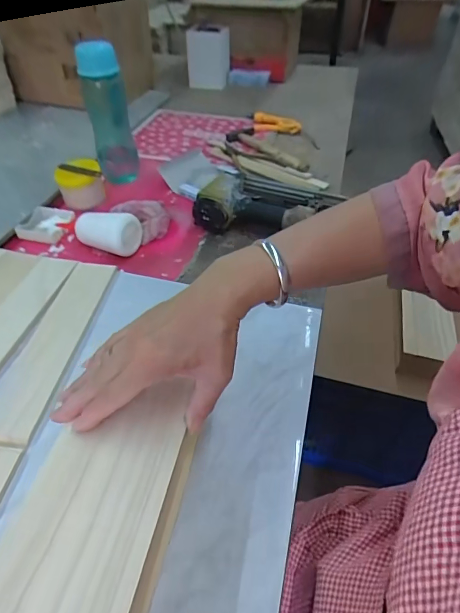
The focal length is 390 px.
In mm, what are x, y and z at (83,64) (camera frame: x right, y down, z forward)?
(-242, -401, 648)

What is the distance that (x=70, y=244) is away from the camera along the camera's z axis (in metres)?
0.654

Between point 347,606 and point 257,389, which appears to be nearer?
point 347,606

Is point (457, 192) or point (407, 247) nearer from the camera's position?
point (457, 192)

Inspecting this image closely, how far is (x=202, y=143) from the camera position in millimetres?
942

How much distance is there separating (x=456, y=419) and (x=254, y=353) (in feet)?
0.887

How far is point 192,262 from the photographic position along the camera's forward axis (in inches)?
24.13

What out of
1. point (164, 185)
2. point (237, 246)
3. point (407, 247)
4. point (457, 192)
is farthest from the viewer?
point (164, 185)

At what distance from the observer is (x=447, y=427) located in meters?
0.219

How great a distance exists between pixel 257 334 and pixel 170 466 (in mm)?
212

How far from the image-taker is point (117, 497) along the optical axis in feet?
0.963

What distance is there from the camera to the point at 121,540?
10.99 inches

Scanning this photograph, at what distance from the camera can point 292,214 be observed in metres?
0.626

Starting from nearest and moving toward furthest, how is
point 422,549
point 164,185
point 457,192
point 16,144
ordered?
point 422,549, point 457,192, point 164,185, point 16,144

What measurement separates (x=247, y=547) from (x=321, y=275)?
0.235 meters

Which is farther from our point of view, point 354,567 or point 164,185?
point 164,185

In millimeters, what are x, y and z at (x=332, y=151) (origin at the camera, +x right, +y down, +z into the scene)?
(251, -378, 956)

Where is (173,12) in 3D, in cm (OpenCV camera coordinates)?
(-21.2, -109.7, 146.2)

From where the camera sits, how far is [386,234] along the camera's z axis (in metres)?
0.327

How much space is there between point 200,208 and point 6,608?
1.747 ft

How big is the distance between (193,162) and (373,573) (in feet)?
2.425

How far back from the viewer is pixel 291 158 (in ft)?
2.704

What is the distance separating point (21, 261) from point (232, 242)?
0.316 metres
